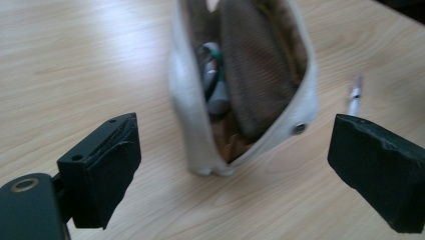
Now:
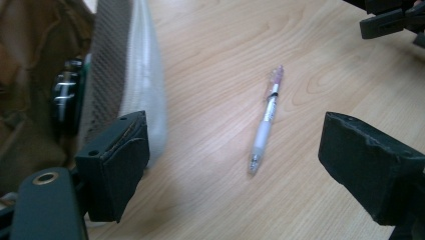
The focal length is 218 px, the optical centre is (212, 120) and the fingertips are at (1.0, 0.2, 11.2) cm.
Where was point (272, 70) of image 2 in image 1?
[351, 76]
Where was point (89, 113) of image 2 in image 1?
[236, 87]
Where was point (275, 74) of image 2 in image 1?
[356, 79]
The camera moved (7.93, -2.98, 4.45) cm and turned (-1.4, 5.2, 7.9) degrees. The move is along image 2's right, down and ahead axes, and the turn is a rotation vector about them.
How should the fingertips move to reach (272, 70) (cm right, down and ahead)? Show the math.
Match in image 1: (351, 76)
Lens distortion: small
Corrected for the turn = (351, 76) rotated by (1.4, -5.2, -7.9) degrees = (318, 56)
Disparity in x = 318 - 272 = 46 px
Pixels from centre = 318 - 212 = 106 px
Depth = (focal length * move right - pixels from centre * move ahead) / disparity = (218 * 7.93 - 106 * 4.45) / 46 = (1728.74 - 471.7) / 46 = 1257.04 / 46 = 27.3 cm
Right of the camera = (x - centre x) * depth / focal length = (272 - 212) * 27.3 / 218 = 7.5 cm
Down from the camera = (y - centre y) * depth / focal length = (70 - 120) * 27.3 / 218 = -6.3 cm
From the fingertips = (right, down, depth) - fingertips = (7.5, -6.3, 27.3) - (1.0, 0.2, 11.2) = (6.5, -6.5, 16.1) cm
Would closing now pinch that exact spot? no
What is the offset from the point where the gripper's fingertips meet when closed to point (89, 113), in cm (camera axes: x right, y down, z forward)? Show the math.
Match in image 1: (236, 87)
Lens distortion: small
Corrected for the turn = (236, 87) rotated by (1.4, -5.2, -7.9) degrees = (211, 80)
Disparity in x = 211 - 89 = 122 px
Pixels from centre = 211 - 212 = -1 px
Depth = (focal length * move right - pixels from centre * move ahead) / disparity = (218 * 7.93 - (-1) * 4.45) / 122 = (1728.74 - (-4.45)) / 122 = 1733.19 / 122 = 14.2 cm
Right of the camera = (x - centre x) * depth / focal length = (89 - 212) * 14.2 / 218 = -8.0 cm
Down from the camera = (y - centre y) * depth / focal length = (113 - 120) * 14.2 / 218 = -0.5 cm
From the fingertips = (right, down, depth) - fingertips = (-8.0, -0.5, 14.2) - (1.0, 0.2, 11.2) = (-9.0, -0.7, 3.0) cm
Would closing now pinch that exact spot? no
